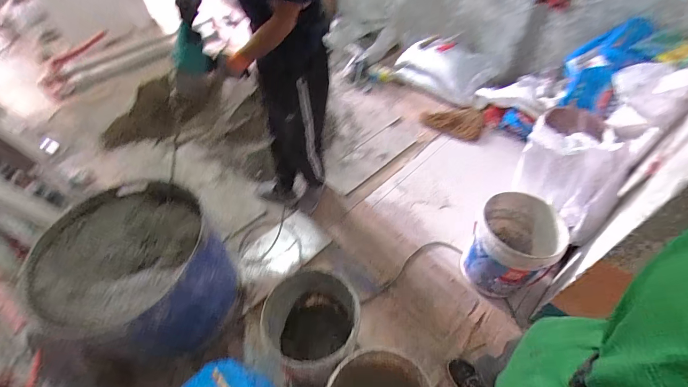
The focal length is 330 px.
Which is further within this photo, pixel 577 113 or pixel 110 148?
pixel 110 148

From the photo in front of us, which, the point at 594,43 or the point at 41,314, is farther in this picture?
the point at 594,43

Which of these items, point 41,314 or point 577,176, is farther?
point 577,176

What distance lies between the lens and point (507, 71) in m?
1.810

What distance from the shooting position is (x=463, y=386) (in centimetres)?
109.7

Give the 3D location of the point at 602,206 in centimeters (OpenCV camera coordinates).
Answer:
(85.7, 4.2, 108.4)

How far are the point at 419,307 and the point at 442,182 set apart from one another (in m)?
0.691

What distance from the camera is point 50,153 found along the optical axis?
1.837 m

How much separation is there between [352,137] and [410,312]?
41.31 inches

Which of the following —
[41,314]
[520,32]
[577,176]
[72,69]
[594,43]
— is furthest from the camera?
[72,69]

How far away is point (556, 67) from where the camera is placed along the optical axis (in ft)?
5.031

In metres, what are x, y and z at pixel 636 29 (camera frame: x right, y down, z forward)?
(1.111, -0.623, 1.242)

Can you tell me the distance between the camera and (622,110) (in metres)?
1.358

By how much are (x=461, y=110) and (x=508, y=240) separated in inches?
33.22

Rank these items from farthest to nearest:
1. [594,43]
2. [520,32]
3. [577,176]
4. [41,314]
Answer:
[520,32]
[594,43]
[577,176]
[41,314]

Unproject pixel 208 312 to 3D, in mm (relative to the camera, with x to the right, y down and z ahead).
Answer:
(-493, 431, 1187)

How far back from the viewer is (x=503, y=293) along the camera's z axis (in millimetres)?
1299

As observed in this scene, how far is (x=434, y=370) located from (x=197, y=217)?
1005 mm

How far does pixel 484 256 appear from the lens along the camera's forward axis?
1211mm

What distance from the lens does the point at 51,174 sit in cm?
176.3

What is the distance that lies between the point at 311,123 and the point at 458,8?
104.1 cm

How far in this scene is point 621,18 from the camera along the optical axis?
4.196 ft

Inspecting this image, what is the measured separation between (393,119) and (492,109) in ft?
1.828
